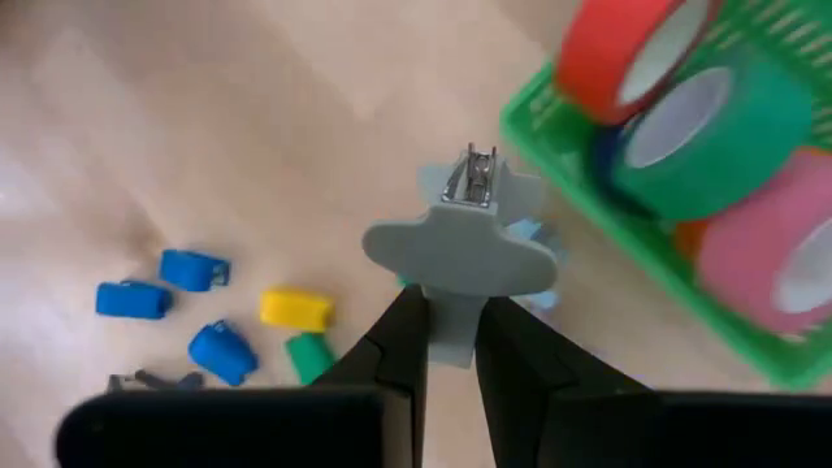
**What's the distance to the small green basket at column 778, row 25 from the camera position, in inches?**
6.6 in

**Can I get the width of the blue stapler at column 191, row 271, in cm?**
2.1 cm

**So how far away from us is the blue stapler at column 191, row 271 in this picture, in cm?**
23.8 cm

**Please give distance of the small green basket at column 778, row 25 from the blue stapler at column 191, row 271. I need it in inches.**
11.8 in

